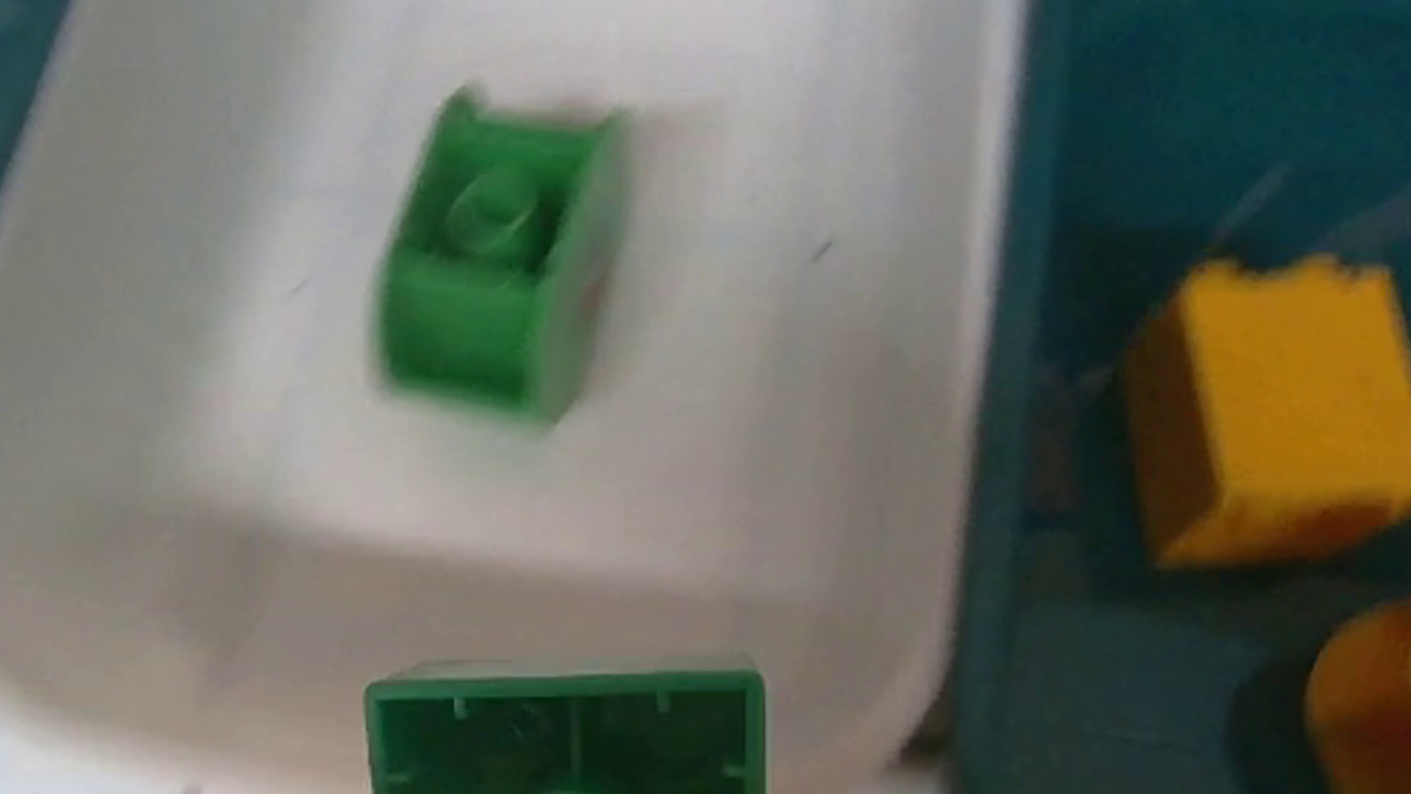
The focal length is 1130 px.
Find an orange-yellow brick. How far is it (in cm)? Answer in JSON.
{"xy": [1283, 441], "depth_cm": 17.4}
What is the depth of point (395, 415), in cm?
23.5
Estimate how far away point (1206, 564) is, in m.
0.20
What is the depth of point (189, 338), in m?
0.24
